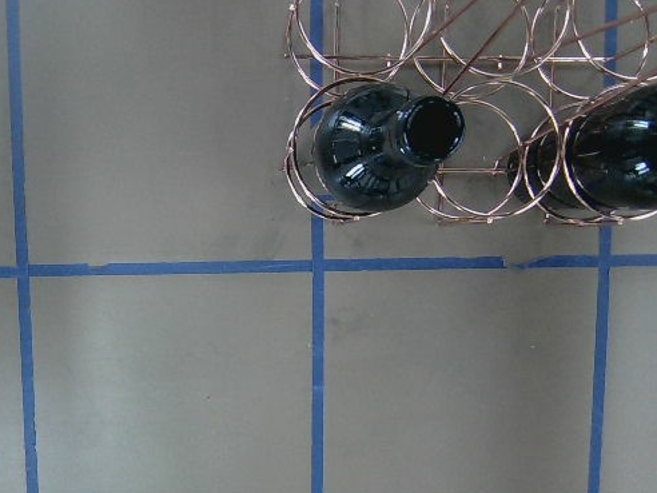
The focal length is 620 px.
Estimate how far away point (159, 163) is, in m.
0.51
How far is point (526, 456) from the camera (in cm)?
53.1
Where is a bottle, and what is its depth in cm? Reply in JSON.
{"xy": [394, 126], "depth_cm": 26.3}
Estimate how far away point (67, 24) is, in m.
0.49
